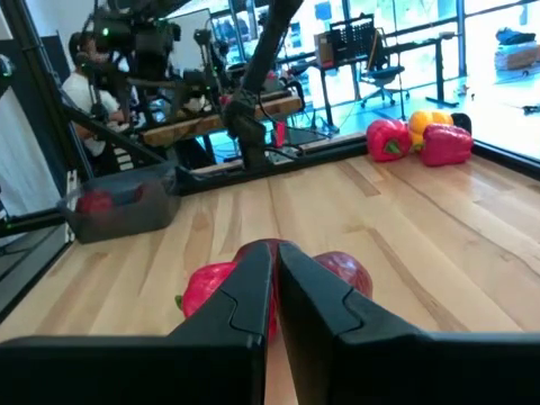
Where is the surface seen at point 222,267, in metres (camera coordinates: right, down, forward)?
(-0.047, 0.063, 0.354)

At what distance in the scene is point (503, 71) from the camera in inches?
168.50

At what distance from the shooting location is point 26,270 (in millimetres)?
575

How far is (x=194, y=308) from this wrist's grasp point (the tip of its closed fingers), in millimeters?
237

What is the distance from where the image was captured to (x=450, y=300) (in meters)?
0.338

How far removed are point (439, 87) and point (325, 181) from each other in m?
4.063

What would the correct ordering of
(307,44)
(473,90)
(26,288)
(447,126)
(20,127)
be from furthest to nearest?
(473,90) → (307,44) → (20,127) → (447,126) → (26,288)

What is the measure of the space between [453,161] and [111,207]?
1.901ft

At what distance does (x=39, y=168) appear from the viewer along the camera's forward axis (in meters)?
2.968

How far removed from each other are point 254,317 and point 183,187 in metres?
0.718

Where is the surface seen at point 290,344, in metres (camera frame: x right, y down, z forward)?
(0.005, 0.034, 0.088)

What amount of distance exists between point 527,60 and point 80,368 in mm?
5306

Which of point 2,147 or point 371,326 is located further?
point 2,147

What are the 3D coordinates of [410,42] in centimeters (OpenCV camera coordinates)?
(147.3, -169.4, 393.8)

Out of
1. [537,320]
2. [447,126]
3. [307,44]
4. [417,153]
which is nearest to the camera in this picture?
[537,320]

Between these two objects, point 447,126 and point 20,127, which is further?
point 20,127

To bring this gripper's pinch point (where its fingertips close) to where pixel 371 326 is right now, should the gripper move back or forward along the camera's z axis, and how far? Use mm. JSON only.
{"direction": "back", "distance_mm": 49}

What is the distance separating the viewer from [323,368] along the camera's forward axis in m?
0.064

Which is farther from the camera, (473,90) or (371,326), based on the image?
(473,90)

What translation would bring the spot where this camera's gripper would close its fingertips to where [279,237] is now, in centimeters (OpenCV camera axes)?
(1.0, 3.1, 40.1)

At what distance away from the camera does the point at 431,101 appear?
421.2 centimetres

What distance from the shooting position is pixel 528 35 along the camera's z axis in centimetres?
413.7

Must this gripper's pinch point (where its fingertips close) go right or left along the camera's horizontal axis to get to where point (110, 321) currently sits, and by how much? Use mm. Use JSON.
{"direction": "left", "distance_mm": 186}

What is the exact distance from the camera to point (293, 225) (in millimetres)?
536

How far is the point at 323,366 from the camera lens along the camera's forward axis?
0.211 feet

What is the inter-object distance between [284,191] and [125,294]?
329 millimetres

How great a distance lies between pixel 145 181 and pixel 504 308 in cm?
52.6
